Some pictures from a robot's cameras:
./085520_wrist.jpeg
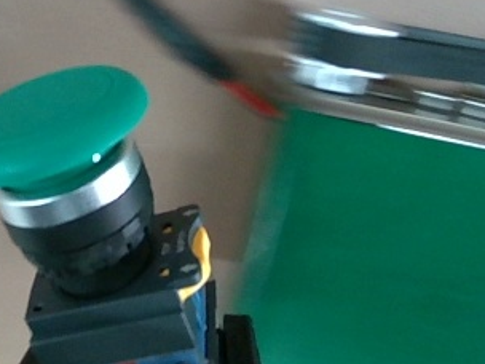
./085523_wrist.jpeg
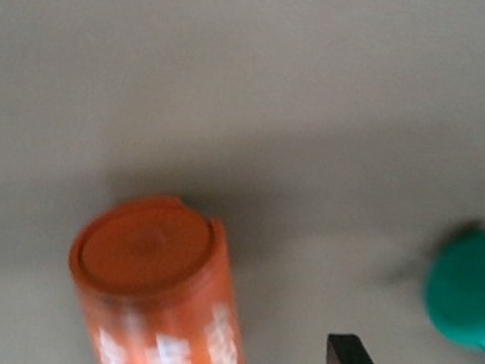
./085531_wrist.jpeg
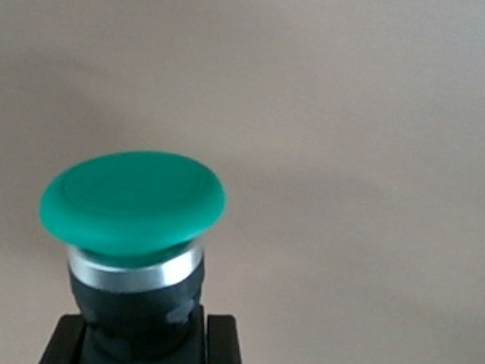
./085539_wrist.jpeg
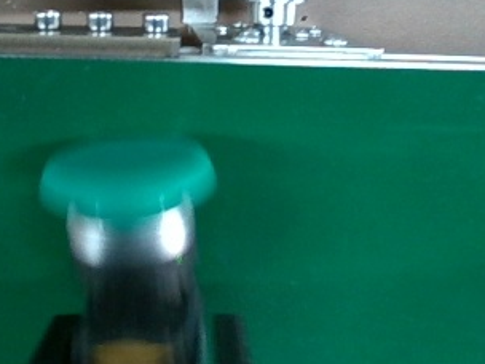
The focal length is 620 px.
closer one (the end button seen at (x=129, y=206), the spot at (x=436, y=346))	the end button seen at (x=129, y=206)
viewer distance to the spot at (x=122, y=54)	6.1 inches
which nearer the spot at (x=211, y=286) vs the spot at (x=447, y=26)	the spot at (x=211, y=286)
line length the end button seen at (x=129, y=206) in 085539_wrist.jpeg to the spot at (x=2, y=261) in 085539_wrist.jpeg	2.2 inches
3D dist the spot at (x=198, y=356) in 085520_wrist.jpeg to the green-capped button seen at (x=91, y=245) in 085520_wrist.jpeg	1.3 inches
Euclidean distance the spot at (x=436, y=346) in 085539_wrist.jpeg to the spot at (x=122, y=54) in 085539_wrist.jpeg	5.1 inches
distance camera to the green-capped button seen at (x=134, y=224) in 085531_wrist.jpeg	4.9 inches
